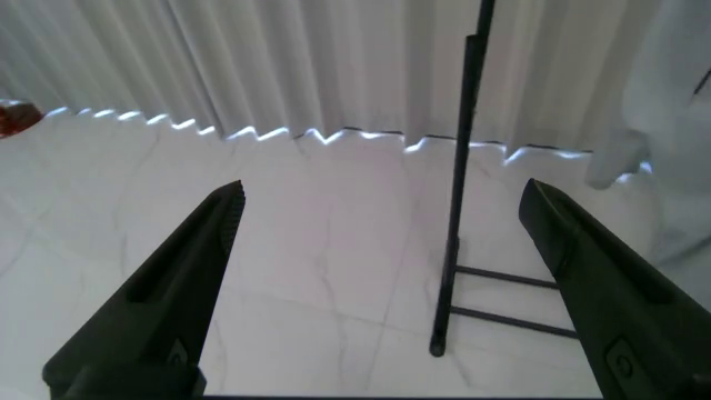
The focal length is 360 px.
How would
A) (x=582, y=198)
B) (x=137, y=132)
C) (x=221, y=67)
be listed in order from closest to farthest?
1. (x=582, y=198)
2. (x=221, y=67)
3. (x=137, y=132)

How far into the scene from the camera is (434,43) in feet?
4.346

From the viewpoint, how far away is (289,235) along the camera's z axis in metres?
1.327

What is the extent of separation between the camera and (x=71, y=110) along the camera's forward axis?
2.112m

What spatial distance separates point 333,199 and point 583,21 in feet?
3.375

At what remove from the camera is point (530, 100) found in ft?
4.380

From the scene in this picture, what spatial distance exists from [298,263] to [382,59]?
2.784 ft

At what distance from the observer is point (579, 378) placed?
89.8 cm

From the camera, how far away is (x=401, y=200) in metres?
1.401

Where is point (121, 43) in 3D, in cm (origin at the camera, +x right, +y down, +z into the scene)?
(-105.5, -71.7, 162.6)

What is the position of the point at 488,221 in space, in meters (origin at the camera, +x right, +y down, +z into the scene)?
(0.480, 0.074, 1.280)

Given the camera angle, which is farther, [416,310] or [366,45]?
[366,45]

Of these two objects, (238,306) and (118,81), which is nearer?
(238,306)

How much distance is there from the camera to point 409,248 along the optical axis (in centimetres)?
123.7

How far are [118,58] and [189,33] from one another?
0.526 meters

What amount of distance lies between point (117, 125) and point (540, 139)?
7.148 ft

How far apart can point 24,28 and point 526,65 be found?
7.445 feet

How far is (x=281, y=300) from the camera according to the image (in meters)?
1.138

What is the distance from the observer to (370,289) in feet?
3.732

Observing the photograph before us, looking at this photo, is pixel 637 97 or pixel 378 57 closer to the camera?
pixel 637 97

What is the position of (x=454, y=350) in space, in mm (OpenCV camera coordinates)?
(277, 407, 976)

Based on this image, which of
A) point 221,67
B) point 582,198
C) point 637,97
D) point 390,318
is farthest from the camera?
point 221,67

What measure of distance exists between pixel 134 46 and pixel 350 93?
98.5 cm
